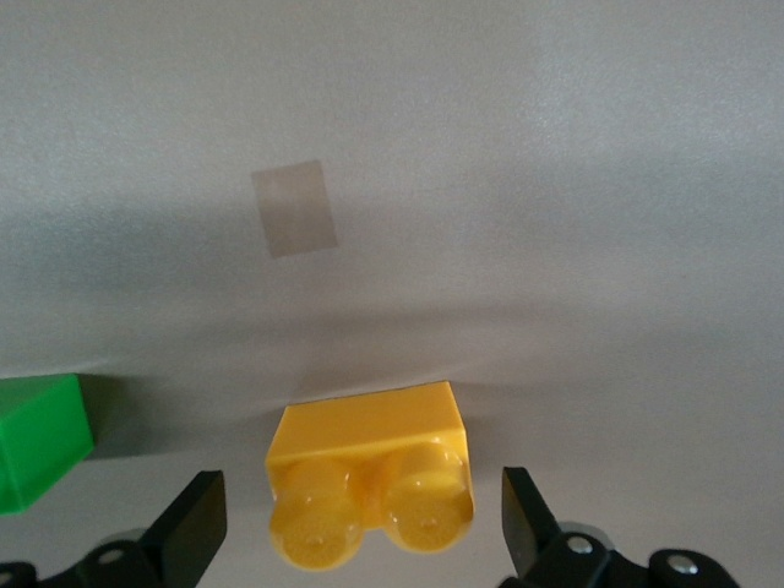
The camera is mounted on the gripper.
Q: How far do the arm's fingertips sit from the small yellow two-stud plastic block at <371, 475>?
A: About 0.6 inches
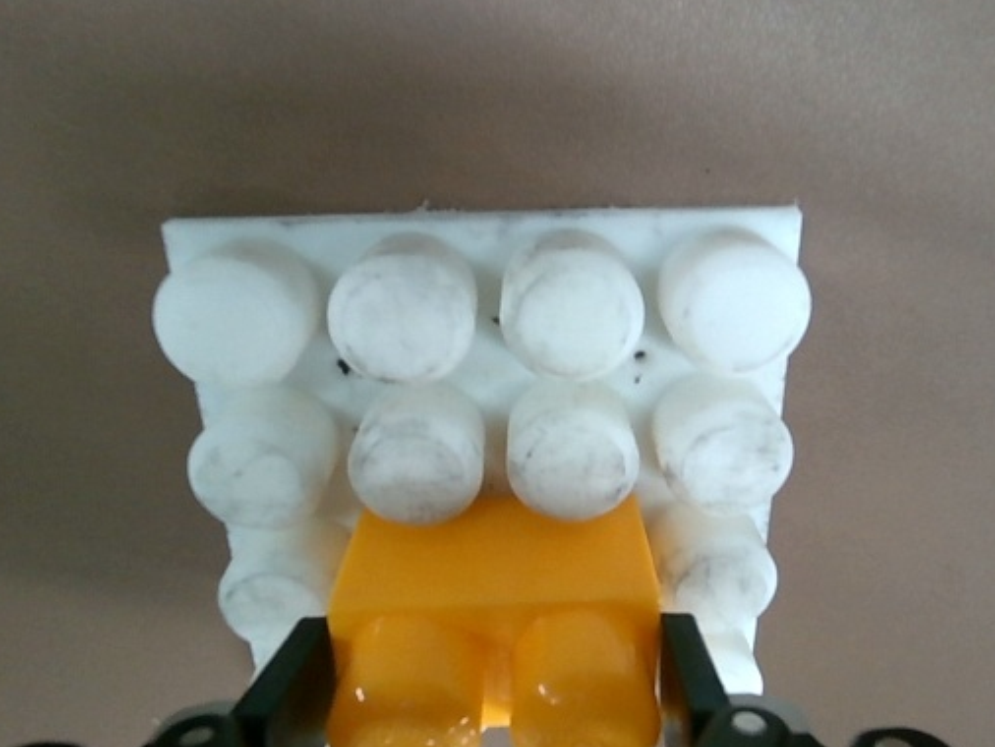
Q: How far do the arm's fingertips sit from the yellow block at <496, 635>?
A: About 0.9 inches
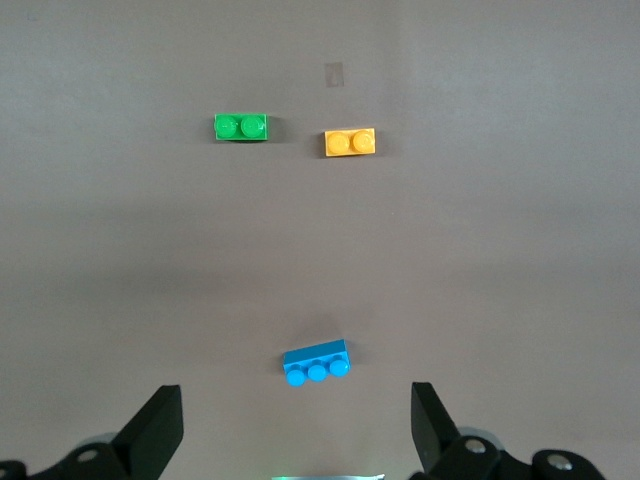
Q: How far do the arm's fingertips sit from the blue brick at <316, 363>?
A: About 16.2 inches
